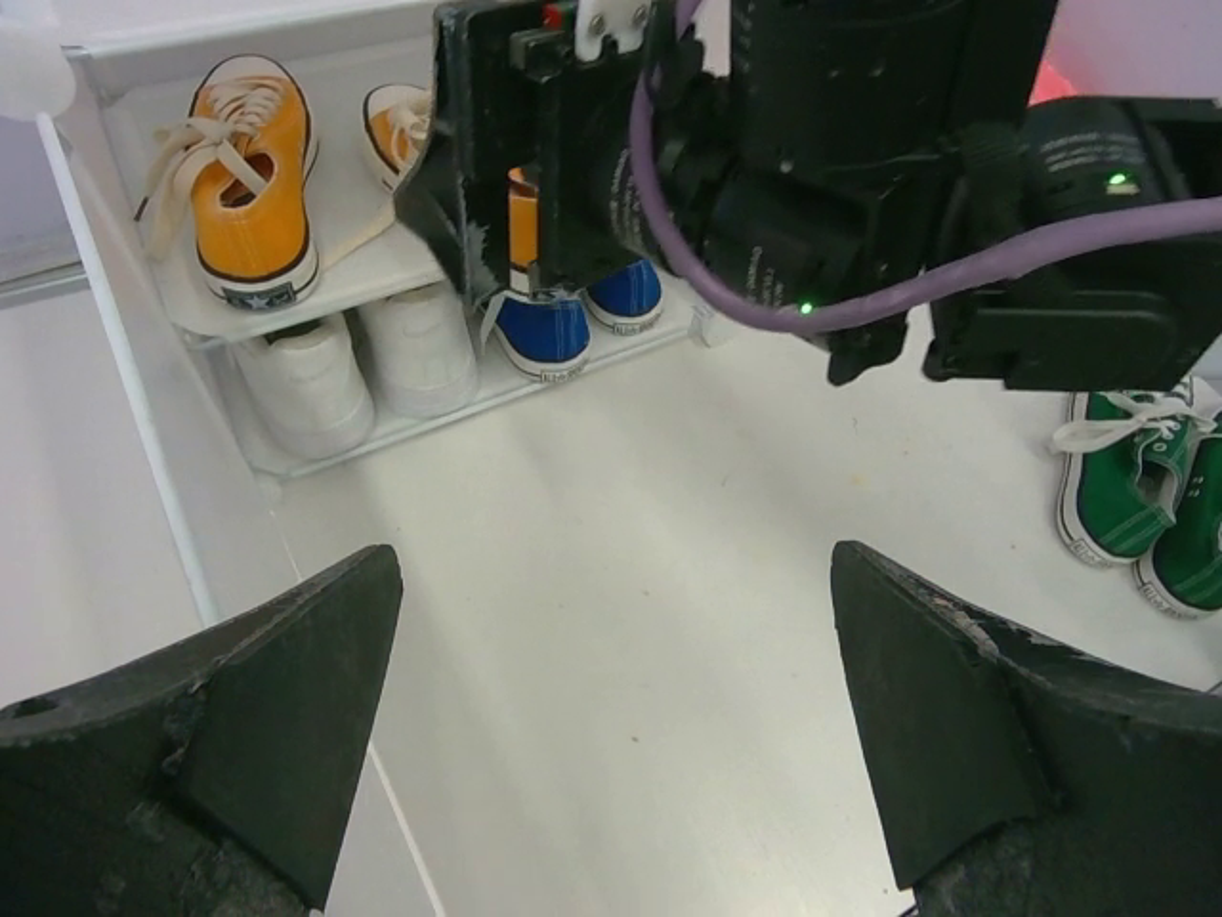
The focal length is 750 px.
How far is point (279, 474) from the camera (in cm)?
54.6
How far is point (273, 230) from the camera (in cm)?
42.7
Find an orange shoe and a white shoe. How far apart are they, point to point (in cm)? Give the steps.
Orange shoe: at (239, 157), depth ~ 44.5 cm
White shoe: at (312, 400), depth ~ 50.3 cm
Gap in the image plane ~ 14.4 cm
Depth gap = 50.3 - 44.5 = 5.8 cm
Distance = sqrt(gap in the image plane**2 + depth gap**2) = sqrt(14.4**2 + 5.8**2) = 15.5 cm
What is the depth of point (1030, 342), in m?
0.197
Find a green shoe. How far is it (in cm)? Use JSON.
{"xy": [1127, 444], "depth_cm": 61.0}
